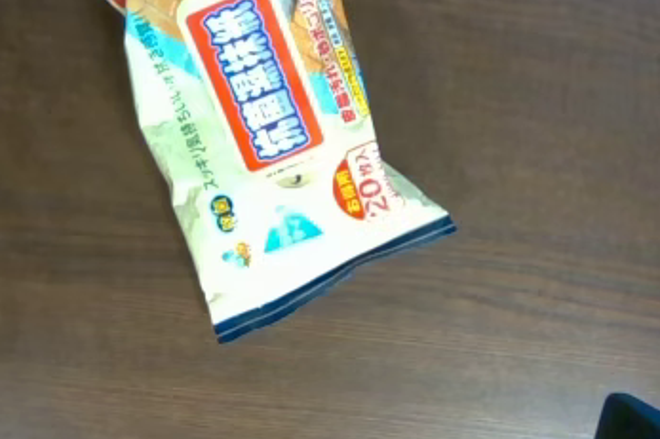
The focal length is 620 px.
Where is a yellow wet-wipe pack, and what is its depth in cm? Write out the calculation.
Pixel: (291, 204)
Edges: (148, 142), (352, 52)
Size in the image = √((352 - 148)² + (142 - 52)²) = 223 px
Actual size ≈ 11.3 cm
Distance from the camera = focal length × actual size / size in the image = 620 × 11.3 / 223 = 31.4 cm
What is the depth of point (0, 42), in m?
0.334
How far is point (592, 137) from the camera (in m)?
0.362
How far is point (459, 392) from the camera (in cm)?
35.4
